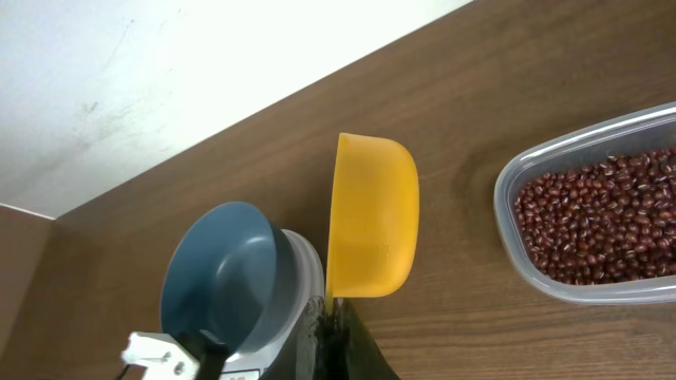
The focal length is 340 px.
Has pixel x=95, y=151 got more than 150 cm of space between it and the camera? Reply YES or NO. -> NO
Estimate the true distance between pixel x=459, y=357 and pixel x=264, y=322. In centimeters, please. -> 17.4 cm
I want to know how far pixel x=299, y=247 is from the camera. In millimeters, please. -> 397 mm
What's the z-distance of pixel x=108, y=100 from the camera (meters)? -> 0.586 m
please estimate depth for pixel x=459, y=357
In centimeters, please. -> 29.6 cm
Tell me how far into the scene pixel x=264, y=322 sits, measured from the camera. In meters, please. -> 0.304 m
